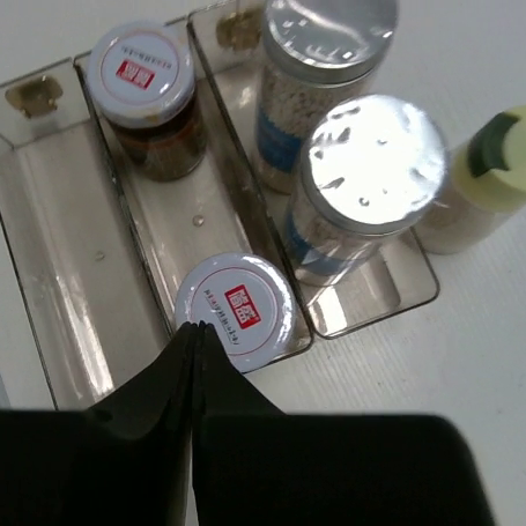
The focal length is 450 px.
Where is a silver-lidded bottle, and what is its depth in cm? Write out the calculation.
Location: (375, 157)
Edge pixels: (312, 131), (393, 236)
Size in pixels = √((393 - 312)² + (236 - 131)²) = 133 px
Actual size ≈ 5.4 cm
Distance from the camera = focal length × actual size / size in pixels = 450 × 5.4 / 133 = 18.3 cm
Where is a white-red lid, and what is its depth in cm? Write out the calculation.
Location: (141, 67)
Edge pixels: (89, 88), (192, 62)
Size in pixels = √((192 - 89)² + (88 - 62)²) = 106 px
Actual size ≈ 6.0 cm
Distance from the camera = focal length × actual size / size in pixels = 450 × 6.0 / 106 = 25.5 cm
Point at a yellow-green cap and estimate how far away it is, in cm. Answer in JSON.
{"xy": [521, 155], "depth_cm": 22.4}
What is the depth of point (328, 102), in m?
0.208
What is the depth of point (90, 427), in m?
0.036
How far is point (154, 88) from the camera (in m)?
0.251
